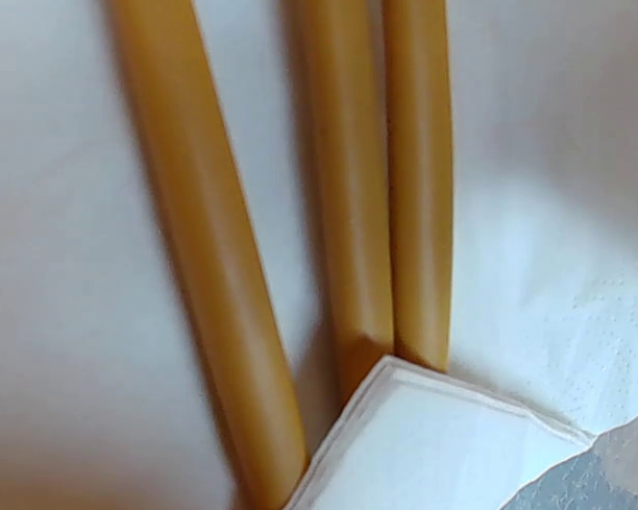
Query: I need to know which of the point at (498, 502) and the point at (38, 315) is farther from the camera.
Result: point at (498, 502)
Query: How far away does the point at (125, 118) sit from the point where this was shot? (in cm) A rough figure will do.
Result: 6
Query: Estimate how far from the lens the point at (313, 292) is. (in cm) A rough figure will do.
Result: 8
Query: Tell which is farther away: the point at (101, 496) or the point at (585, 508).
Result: point at (585, 508)
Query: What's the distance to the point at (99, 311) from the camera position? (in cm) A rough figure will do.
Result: 6
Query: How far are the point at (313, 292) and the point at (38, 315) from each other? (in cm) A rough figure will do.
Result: 3
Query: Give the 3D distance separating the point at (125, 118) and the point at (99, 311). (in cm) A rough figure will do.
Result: 2
